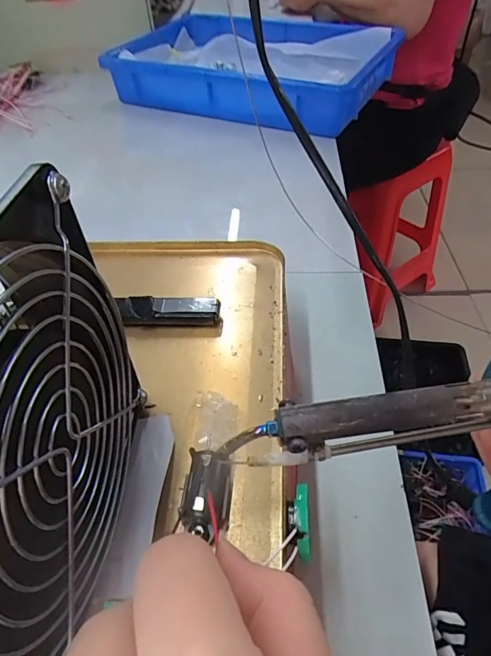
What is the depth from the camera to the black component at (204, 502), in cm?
16.8
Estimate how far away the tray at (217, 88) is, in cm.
61.7
